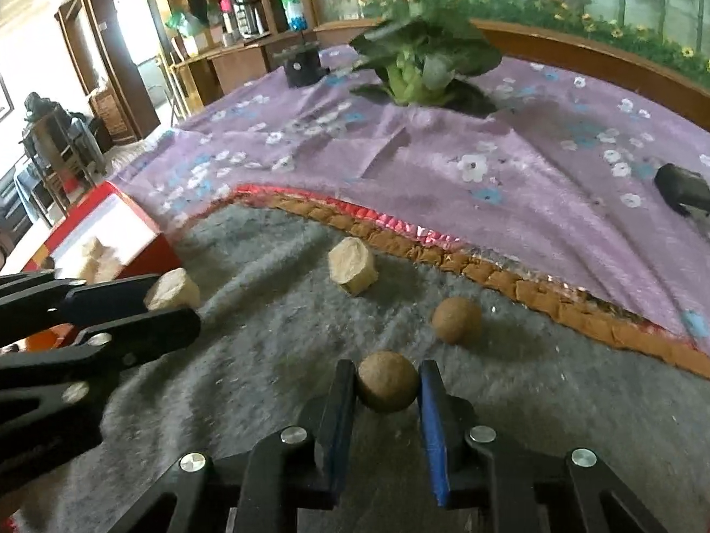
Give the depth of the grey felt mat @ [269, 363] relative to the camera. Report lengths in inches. The depth is 6.0 in.
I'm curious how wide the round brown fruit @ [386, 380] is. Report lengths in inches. roughly 0.8 in
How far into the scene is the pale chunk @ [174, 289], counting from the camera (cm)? That's 12.3 cm.
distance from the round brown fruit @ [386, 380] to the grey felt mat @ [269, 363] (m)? About 0.072 m, straight-line.
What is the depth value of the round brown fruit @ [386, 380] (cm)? That's 10.7 cm.
